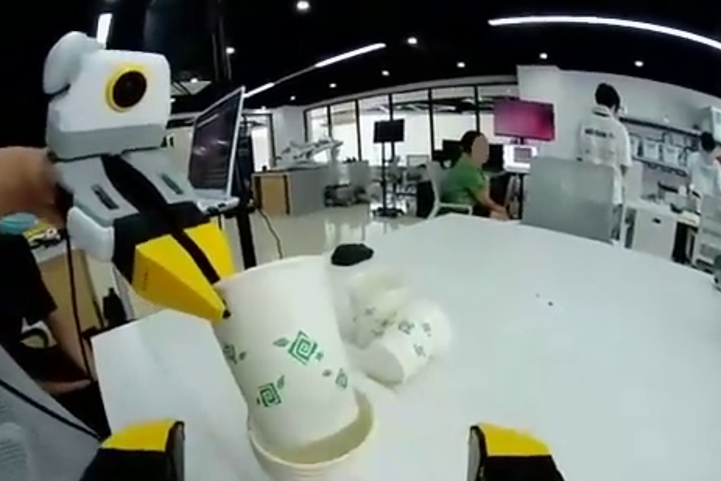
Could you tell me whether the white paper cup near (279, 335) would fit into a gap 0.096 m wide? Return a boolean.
true
